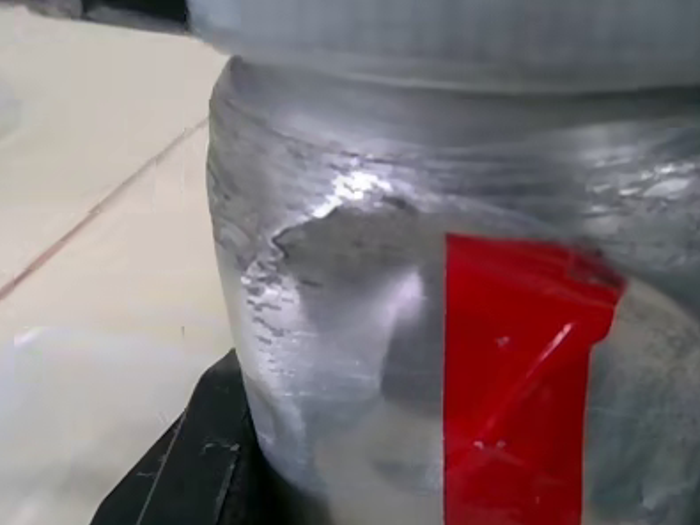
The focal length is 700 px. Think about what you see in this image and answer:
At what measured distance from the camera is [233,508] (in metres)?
0.06

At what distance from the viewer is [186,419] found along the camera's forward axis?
0.237 ft

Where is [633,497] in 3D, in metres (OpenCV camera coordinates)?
(0.024, 0.020, 0.057)

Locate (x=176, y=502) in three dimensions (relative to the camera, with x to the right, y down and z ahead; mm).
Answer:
(-16, 22, 63)

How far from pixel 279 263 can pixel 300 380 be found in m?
0.01

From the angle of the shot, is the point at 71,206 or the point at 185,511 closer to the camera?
the point at 185,511

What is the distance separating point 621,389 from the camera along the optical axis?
0.05 metres

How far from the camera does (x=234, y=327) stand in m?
0.07

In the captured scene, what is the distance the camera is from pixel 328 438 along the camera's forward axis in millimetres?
61

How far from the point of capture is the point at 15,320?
0.899 ft

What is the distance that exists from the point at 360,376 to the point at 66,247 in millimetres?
293

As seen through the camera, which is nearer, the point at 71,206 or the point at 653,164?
the point at 653,164

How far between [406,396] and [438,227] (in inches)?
0.55

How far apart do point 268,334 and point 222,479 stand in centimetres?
1.5

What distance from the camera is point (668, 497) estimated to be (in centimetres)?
5.8

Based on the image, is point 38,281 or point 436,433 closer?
point 436,433

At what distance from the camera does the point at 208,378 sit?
0.08 metres

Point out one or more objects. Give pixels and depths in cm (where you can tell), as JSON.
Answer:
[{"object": "jar", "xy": [500, 407], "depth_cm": 5.4}, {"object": "clear plastic box", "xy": [6, 493]}]
